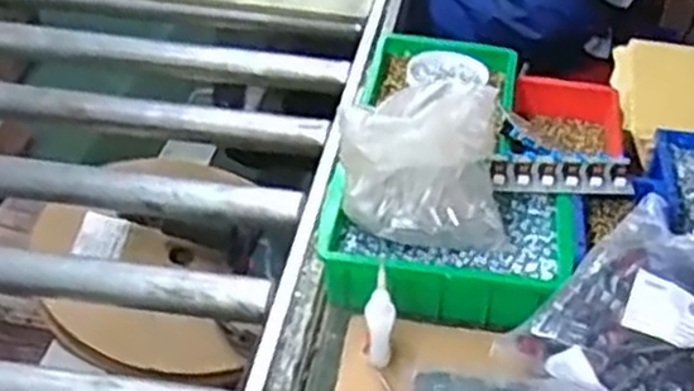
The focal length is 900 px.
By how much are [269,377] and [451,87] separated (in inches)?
13.48

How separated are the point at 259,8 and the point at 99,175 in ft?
1.516

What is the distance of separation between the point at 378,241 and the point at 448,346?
139mm

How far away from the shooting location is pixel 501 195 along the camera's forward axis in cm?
97.1

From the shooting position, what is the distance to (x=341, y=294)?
909 millimetres

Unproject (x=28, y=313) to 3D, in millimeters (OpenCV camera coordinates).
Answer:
(-535, 199, 1543)

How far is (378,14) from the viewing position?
4.700ft

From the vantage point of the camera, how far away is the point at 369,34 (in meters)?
1.407

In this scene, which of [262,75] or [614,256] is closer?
[614,256]

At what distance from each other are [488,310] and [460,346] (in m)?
0.053

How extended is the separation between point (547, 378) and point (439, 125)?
0.877 ft

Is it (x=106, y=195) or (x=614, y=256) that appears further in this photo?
(x=106, y=195)

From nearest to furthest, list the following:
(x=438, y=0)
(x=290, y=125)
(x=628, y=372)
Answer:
1. (x=628, y=372)
2. (x=290, y=125)
3. (x=438, y=0)

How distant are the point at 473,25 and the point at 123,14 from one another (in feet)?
2.125

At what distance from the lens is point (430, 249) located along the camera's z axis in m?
0.905

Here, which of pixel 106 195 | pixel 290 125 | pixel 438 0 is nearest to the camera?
pixel 106 195

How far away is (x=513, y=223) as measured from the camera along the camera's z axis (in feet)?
3.104

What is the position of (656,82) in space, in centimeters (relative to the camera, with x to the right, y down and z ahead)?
(40.0, -14.5, 114.0)

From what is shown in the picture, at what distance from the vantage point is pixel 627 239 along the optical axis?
0.876 m

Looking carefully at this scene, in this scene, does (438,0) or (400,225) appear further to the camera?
(438,0)

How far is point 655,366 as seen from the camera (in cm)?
78.8

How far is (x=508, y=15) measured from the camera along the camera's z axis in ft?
5.531

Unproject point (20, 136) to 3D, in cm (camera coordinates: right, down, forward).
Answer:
(-84.2, -15.3, 239.0)
